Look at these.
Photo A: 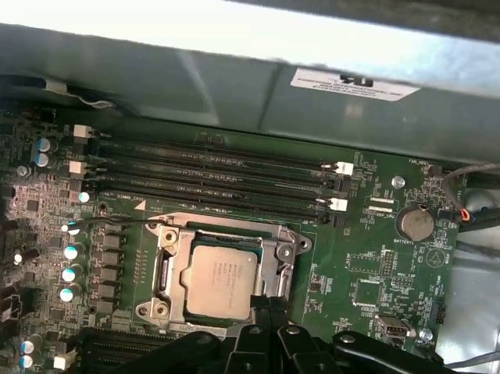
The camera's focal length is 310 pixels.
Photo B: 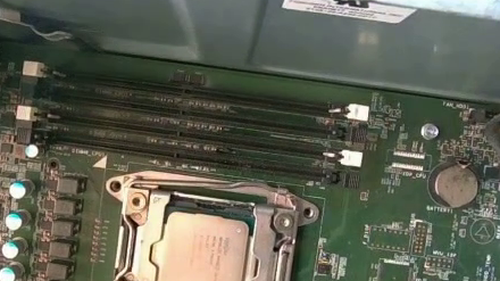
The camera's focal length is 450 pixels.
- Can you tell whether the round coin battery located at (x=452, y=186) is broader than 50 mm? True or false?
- false
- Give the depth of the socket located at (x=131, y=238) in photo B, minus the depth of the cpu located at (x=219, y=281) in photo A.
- 29 mm
